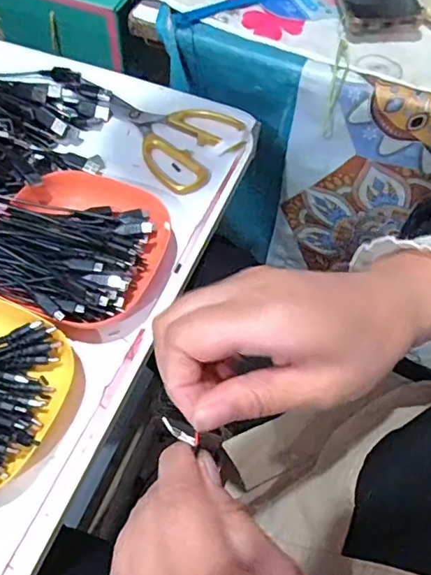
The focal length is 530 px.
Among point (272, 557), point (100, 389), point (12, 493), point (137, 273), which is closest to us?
point (272, 557)

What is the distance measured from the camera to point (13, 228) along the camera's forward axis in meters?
0.416

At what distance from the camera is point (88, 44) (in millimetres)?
759

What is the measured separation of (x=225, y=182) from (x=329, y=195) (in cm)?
23.0

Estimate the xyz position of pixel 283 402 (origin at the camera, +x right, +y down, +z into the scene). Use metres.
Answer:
(0.030, 0.051, 0.233)

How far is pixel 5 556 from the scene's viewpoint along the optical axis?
33.5cm

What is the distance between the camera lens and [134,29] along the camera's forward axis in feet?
1.952

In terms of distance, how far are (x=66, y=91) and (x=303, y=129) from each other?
26.1cm

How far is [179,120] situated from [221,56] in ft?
0.343

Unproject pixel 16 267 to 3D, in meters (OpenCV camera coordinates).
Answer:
(-0.153, -0.015, 0.407)

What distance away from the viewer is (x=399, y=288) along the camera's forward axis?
0.863 feet

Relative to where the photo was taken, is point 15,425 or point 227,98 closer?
point 15,425

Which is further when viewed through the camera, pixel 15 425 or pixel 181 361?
pixel 15 425

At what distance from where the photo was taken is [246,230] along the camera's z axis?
0.774m

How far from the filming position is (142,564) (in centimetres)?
19.0

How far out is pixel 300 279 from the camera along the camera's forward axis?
238 mm

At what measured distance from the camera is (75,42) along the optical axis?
762mm

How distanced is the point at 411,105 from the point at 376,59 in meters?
0.066

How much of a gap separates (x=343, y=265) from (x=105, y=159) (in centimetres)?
41.6

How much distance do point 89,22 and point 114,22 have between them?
0.039 m

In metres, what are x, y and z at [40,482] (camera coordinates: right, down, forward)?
(-0.120, 0.134, 0.356)

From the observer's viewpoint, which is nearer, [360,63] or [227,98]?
[360,63]

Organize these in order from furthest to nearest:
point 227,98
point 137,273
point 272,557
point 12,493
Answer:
point 227,98
point 137,273
point 12,493
point 272,557
